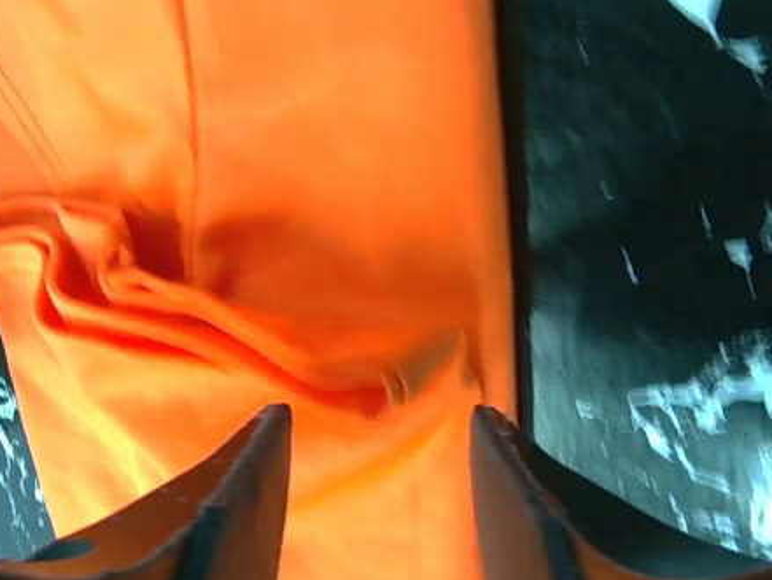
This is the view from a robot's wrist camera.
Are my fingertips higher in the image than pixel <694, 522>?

Yes.

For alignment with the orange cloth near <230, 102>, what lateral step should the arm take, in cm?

3.9 cm to the left or so.

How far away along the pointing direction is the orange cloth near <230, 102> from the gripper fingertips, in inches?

3.2 in.

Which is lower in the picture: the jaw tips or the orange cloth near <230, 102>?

The jaw tips are lower in the picture.

